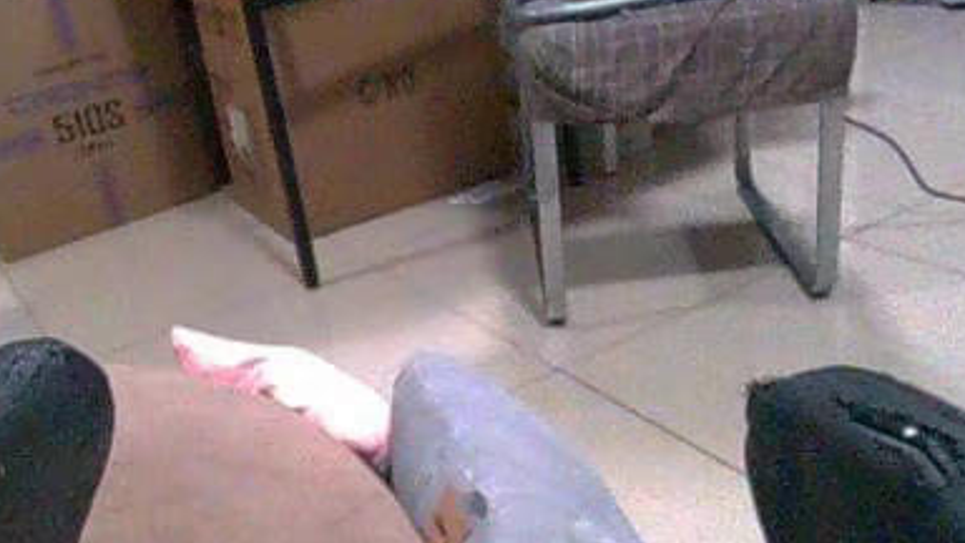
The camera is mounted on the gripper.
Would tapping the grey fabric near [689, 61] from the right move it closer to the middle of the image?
yes
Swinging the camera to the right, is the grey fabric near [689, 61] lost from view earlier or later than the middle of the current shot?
later
